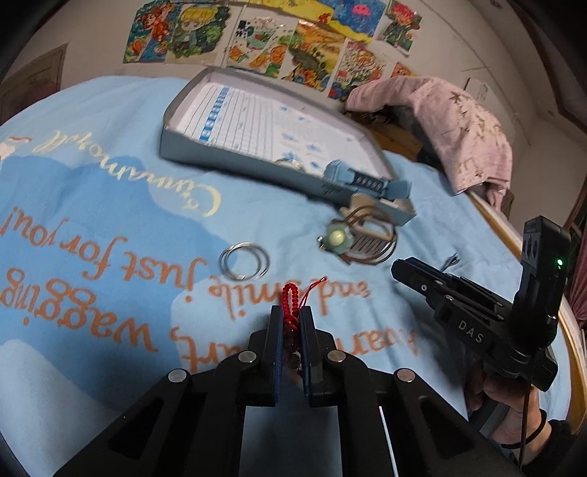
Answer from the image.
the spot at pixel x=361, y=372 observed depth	6.6cm.
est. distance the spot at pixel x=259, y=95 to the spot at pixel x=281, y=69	79.1cm.
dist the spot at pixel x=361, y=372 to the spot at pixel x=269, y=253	11.0cm.
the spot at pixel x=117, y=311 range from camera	7.8cm.
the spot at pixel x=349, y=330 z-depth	12.7cm.
